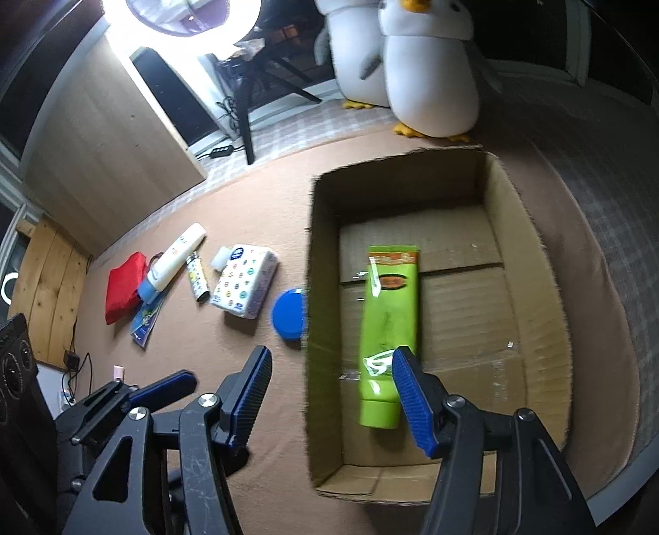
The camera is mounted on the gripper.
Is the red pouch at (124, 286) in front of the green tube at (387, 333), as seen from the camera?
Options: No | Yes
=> No
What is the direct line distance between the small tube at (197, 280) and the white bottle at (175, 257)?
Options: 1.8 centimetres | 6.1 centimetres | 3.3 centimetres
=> 6.1 centimetres
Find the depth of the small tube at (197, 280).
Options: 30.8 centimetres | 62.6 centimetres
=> 30.8 centimetres
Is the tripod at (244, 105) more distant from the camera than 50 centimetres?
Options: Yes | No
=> No
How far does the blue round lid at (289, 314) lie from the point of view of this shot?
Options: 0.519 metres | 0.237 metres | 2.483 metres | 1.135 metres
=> 0.237 metres
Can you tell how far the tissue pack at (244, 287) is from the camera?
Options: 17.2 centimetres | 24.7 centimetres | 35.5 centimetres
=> 24.7 centimetres
